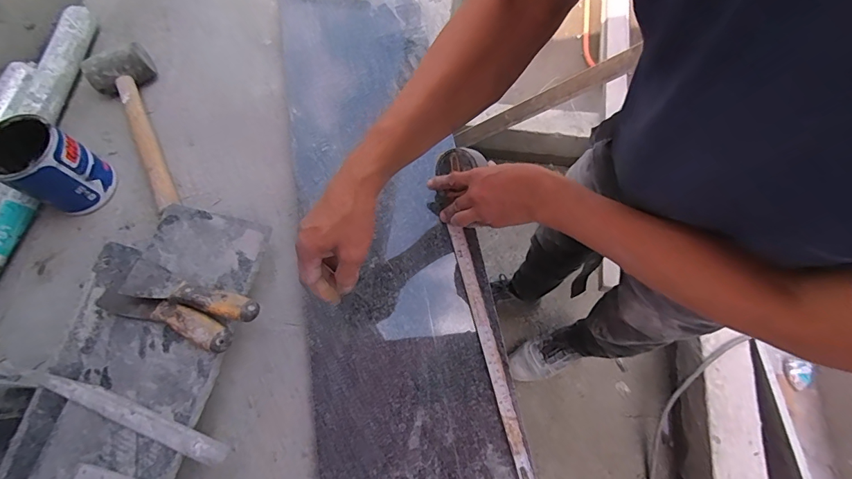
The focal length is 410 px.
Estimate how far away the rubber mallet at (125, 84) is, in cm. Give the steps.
Endpoints: (97, 53), (178, 203)
Actual size ≈ 28.0 cm
Apparent size = √((178 − 97)² + (203 − 53)²) = 170 px
Depth = focal length × actual size / apparent size = 410 × 28.0 / 170 = 67.5 cm
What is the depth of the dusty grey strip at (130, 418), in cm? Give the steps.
Endpoints: (36, 371), (224, 459)
Actual size ≈ 23.9 cm
Apparent size = √((224 − 36)² + (459 − 371)²) = 208 px
Depth = focal length × actual size / apparent size = 410 × 23.9 / 208 = 47.1 cm
